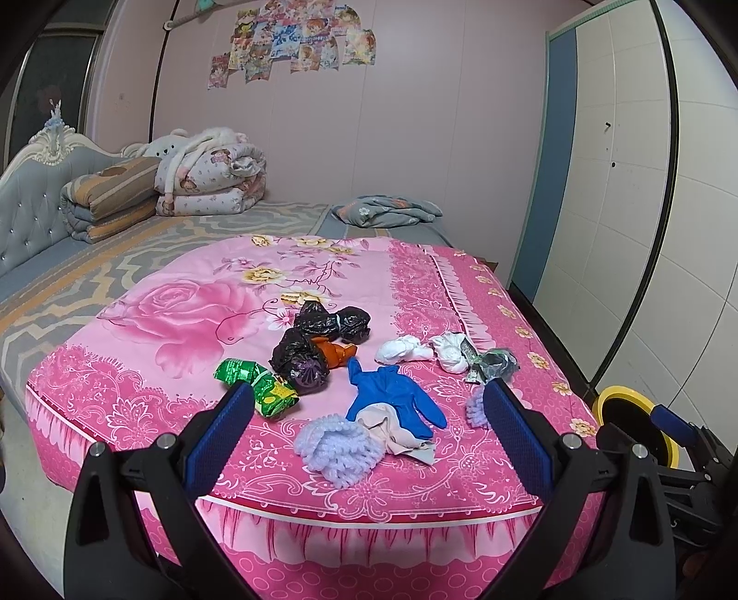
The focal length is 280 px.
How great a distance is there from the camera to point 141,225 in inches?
45.19

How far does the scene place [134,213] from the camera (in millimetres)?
1130

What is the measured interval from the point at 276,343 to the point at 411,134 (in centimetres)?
163.1

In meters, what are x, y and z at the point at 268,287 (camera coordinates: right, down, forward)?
(-0.214, -0.025, 0.565)

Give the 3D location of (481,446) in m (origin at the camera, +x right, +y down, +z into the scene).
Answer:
(0.121, 0.162, 0.265)

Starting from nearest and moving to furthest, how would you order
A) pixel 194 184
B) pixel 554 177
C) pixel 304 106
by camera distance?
pixel 194 184 → pixel 554 177 → pixel 304 106

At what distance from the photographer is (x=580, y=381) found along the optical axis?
39.60 inches

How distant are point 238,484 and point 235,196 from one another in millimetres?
1486

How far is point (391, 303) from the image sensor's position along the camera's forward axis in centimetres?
57.1

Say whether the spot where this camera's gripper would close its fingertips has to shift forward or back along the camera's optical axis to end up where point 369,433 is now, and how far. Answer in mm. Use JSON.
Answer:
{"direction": "forward", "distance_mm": 108}

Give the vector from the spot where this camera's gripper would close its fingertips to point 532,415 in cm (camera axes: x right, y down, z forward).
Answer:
(5.5, 0.4, -5.2)

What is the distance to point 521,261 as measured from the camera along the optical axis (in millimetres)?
1776

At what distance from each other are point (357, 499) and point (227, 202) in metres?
1.52

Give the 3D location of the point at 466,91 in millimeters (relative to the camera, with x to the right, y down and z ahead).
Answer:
(608, -1323, 1368)

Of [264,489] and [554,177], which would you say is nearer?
[264,489]

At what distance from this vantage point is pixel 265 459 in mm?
227

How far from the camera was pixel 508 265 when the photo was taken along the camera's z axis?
74.45 inches

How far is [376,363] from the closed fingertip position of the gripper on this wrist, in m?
0.29

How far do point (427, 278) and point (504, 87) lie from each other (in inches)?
64.37

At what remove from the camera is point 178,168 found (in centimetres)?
115.9

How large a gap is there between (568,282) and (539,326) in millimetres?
350

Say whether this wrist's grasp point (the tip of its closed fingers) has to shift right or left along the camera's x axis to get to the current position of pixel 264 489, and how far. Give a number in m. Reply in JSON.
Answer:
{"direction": "left", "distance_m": 0.093}

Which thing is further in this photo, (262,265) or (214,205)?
(214,205)

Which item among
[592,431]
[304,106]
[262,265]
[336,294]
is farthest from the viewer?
[304,106]

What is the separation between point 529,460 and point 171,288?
644 millimetres

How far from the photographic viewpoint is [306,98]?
57.84 inches

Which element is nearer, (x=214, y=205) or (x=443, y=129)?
(x=214, y=205)
